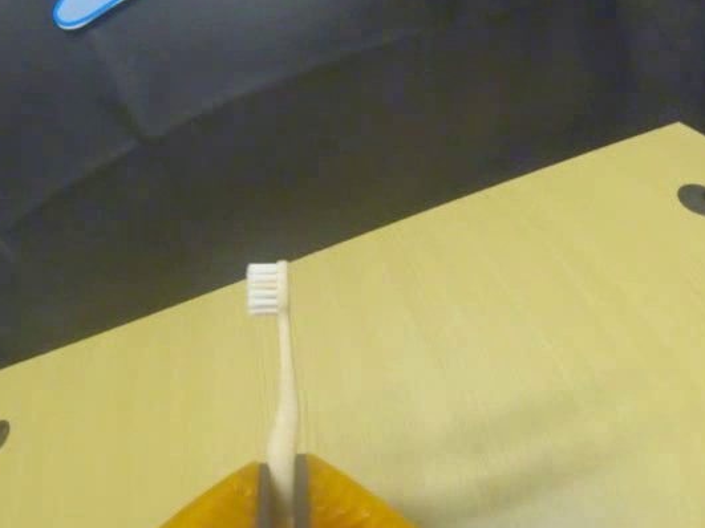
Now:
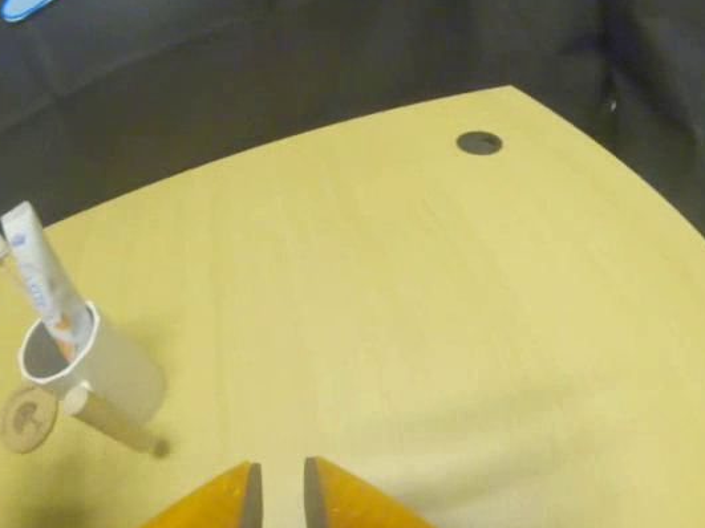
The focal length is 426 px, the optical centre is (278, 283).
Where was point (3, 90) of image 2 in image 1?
[63, 127]
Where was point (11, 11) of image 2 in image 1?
[68, 15]
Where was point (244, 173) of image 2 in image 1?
[446, 246]
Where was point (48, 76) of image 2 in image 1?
[131, 106]
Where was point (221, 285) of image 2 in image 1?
[502, 440]
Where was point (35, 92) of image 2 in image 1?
[112, 129]
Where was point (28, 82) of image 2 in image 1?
[101, 116]
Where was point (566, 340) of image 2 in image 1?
out of view
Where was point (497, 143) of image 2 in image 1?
out of view
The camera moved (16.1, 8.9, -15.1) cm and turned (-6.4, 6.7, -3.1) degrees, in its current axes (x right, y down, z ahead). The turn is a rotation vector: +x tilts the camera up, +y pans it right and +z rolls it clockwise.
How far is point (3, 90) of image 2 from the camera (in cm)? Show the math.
In image 1: (63, 127)
Lens distortion: too large to triangulate
Estimated depth ~ 52.0 cm
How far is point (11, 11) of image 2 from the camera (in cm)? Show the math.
In image 1: (68, 15)
Lens distortion: too large to triangulate
Estimated depth ~ 42.1 cm
